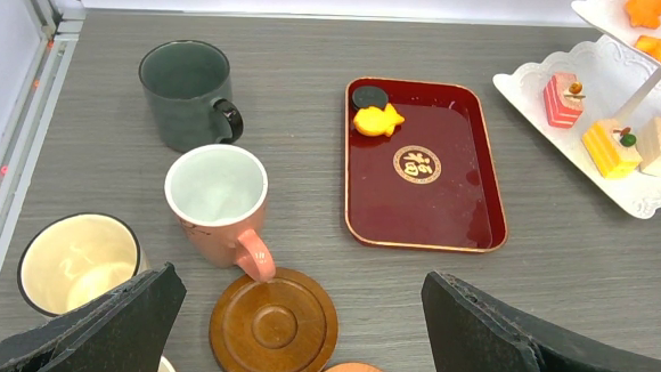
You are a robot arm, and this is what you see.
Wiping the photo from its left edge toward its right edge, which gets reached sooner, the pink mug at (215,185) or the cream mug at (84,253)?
the cream mug
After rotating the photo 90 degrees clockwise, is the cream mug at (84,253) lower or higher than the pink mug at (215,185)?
higher
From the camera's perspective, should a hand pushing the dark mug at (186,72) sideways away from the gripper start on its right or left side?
right
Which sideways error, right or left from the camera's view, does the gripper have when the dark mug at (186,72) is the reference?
right
